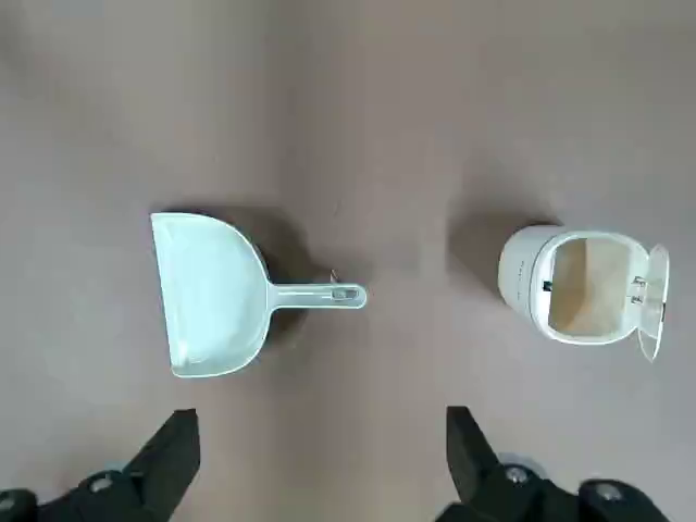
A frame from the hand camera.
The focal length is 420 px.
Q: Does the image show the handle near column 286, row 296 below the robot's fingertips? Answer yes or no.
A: No
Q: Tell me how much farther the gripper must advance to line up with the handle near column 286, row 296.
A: About 39.1 centimetres
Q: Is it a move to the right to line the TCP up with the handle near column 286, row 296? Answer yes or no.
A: No
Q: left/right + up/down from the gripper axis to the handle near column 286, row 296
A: Left: 7.5 centimetres, then down: 3.4 centimetres
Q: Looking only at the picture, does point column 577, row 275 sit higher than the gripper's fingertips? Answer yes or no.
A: Yes
